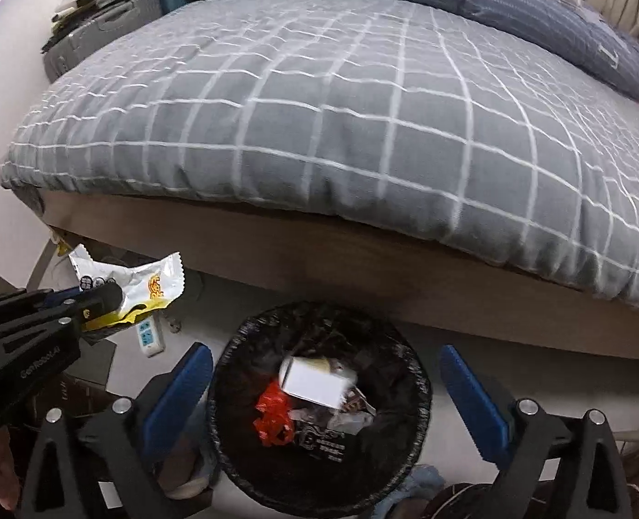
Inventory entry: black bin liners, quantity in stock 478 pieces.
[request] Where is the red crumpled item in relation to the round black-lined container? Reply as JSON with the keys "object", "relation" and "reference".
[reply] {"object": "red crumpled item", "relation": "in", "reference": "round black-lined container"}
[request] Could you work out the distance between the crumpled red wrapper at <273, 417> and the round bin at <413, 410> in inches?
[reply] 9.8 inches.
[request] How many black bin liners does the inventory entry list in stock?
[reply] The entry lists 478 pieces in stock.
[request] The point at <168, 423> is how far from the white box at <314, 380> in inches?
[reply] 15.6 inches.
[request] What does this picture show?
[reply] A gripper holds a white and yellow wrapper beside a bed with a grey checked cover, with a lined trash bin containing some rubbish on the floor.
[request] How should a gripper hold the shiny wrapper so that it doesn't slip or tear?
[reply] Pinch it gently but firmly near the middle, and avoid pulling on its crimped ends.
